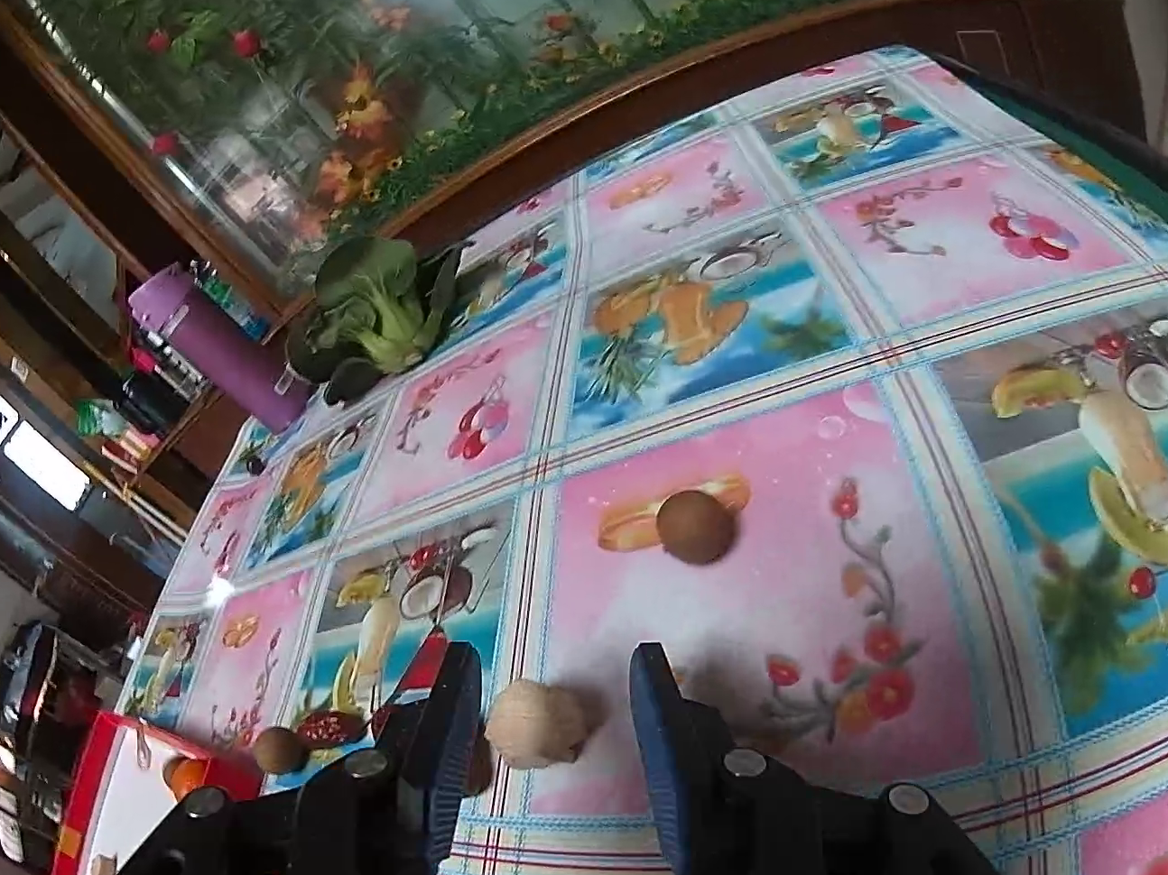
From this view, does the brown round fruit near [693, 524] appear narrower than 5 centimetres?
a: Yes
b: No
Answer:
a
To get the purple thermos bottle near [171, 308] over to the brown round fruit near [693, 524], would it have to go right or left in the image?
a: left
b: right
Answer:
b
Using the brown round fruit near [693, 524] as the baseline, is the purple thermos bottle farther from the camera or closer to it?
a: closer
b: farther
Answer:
b
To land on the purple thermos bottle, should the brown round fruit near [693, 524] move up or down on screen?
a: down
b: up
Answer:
b
